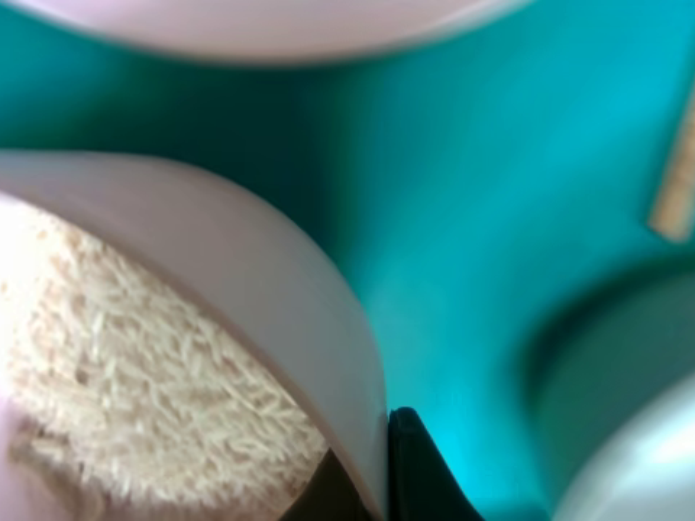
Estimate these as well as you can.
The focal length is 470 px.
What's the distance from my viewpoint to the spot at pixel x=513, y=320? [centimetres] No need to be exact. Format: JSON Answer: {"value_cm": 13}
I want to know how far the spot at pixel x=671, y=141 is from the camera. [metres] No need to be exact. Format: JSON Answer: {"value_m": 0.11}
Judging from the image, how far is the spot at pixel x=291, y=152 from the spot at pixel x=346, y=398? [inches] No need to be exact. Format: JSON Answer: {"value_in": 2}
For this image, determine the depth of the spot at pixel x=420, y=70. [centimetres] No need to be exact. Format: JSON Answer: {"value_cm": 10}
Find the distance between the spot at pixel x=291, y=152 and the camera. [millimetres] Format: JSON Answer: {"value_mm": 110}
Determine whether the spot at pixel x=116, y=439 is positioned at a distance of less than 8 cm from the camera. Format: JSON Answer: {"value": false}
